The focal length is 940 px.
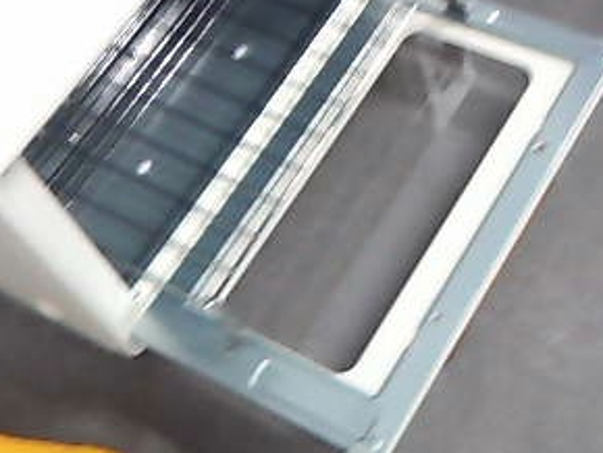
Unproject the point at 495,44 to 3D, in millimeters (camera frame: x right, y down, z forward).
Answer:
(118, -110, 579)

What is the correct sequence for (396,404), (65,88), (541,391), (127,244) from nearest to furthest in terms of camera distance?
1. (65,88)
2. (396,404)
3. (541,391)
4. (127,244)

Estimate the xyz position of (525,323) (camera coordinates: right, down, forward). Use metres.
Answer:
(0.127, 0.055, 0.528)

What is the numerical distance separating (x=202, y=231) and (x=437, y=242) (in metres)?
0.134

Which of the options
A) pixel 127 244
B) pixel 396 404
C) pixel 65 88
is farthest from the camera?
pixel 127 244

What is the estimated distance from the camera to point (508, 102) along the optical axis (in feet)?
1.924

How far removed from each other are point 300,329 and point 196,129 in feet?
0.487

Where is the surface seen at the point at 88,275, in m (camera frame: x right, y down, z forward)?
(-0.102, 0.024, 0.472)

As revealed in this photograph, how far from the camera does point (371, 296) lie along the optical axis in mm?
551

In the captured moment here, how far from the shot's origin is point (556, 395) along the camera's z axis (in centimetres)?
50.3

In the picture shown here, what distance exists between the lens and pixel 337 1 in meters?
0.626

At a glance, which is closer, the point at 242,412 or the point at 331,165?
the point at 242,412

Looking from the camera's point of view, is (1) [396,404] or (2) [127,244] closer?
(1) [396,404]

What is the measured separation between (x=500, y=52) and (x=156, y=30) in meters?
0.225

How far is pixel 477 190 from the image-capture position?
527 mm

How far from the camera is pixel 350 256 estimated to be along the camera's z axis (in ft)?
1.859

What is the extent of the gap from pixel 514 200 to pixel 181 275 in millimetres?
190

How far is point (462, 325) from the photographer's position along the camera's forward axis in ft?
1.594

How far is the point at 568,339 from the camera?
20.41 inches

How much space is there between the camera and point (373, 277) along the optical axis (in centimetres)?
55.6

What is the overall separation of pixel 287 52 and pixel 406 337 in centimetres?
22.5

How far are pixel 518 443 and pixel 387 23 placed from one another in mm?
274

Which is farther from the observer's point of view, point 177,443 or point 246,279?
point 246,279
